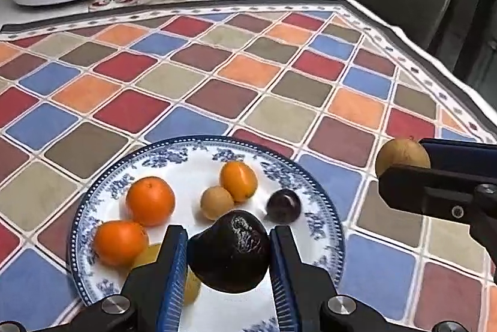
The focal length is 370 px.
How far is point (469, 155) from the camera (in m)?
0.139
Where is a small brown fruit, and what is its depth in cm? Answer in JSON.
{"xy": [216, 203], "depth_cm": 29.3}
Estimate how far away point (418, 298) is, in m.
0.255
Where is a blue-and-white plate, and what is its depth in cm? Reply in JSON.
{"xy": [316, 214], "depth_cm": 30.3}
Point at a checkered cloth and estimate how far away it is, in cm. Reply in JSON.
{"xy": [207, 82], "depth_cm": 46.6}
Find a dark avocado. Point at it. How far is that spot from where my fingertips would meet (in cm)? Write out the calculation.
Where the fingertips would meet: pixel (227, 239), depth ≈ 13.1 cm
Dark avocado: pixel (231, 251), depth ≈ 10.9 cm
Forward = object depth - fingertip depth = 10.9 - 13.1 = -2.2 cm
Right of the fingertips ≈ 0.1 cm
Down from the fingertips ≈ -0.2 cm
Straight-line distance = √(forward² + right² + down²) = √((-2.2)² + 0.1² + (-0.2)²) = 2.2 cm
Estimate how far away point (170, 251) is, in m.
0.105
